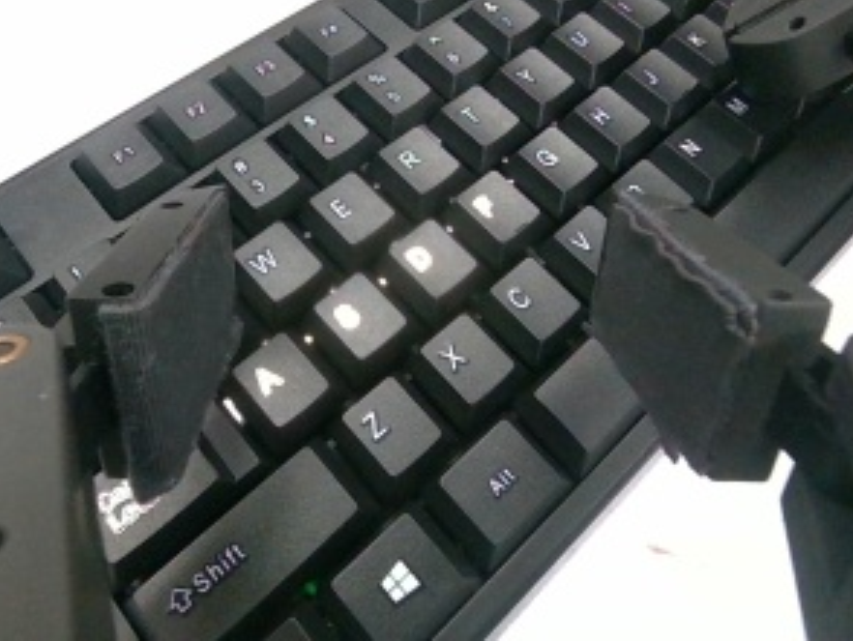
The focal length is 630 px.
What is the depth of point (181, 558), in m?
0.100
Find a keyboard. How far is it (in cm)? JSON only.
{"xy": [410, 140], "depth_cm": 13.6}
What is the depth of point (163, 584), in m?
0.098
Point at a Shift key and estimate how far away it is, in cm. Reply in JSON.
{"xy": [248, 561], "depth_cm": 10.0}
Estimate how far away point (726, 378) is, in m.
0.066
